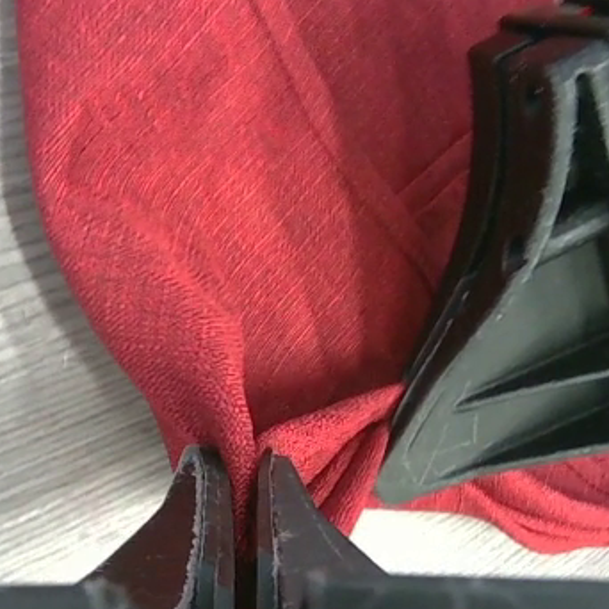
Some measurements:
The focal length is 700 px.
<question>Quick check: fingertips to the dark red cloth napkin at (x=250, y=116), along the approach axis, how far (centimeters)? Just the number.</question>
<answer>9</answer>
